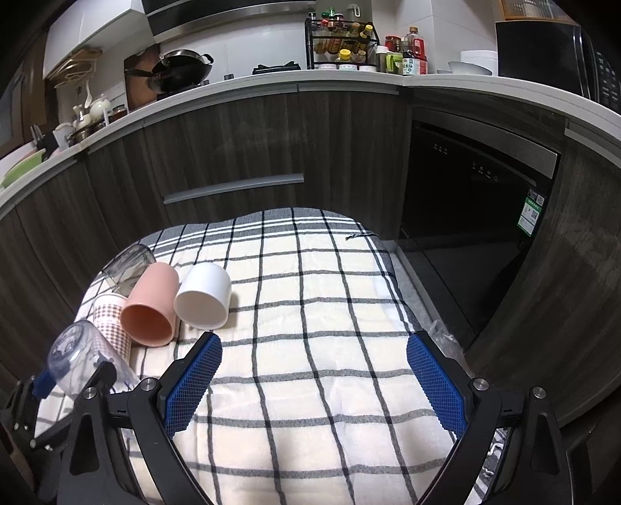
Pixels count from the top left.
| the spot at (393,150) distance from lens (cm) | 80 |
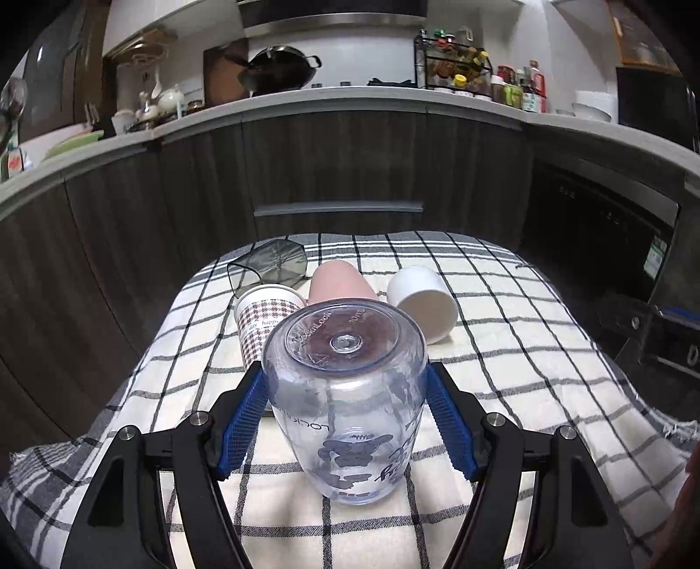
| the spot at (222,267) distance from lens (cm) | 42 |
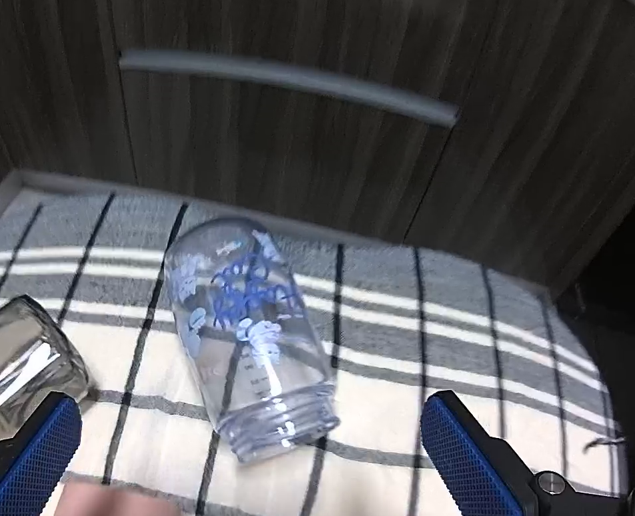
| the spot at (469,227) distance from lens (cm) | 80 |
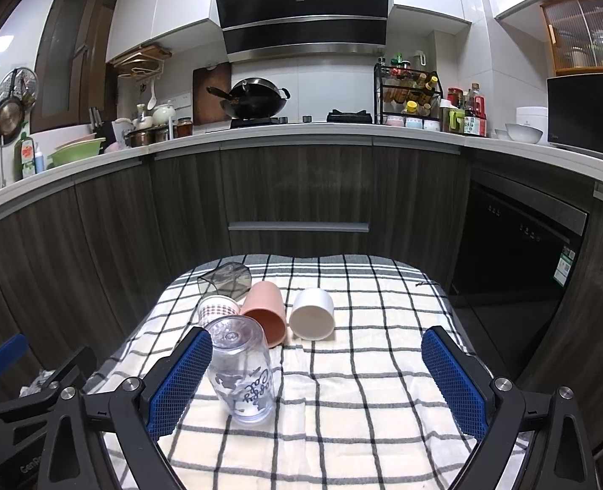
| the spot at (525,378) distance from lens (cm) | 45 |
